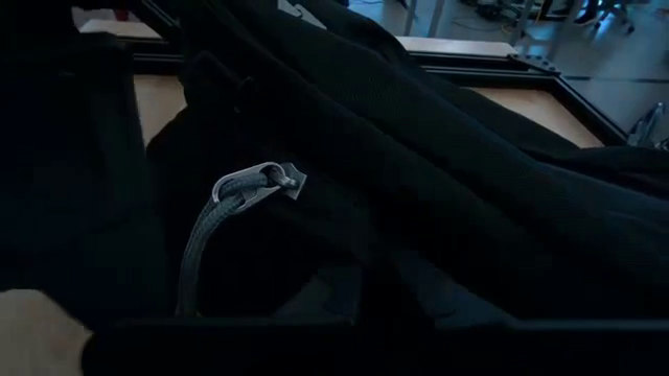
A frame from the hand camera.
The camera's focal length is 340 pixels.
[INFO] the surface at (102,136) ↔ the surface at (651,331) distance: 11.6 centimeters.
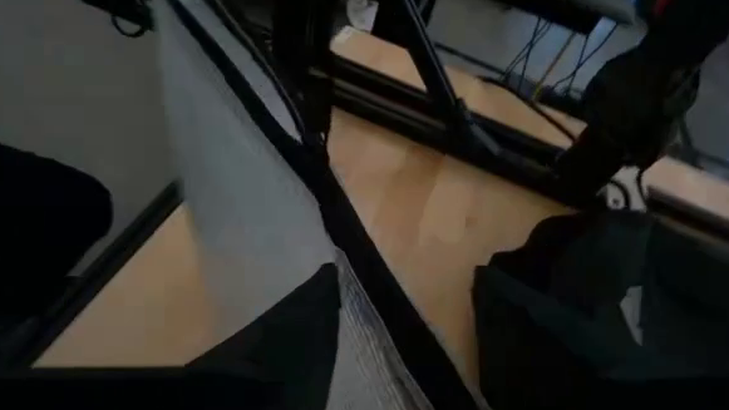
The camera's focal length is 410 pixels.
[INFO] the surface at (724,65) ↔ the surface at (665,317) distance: 381.1 centimeters.
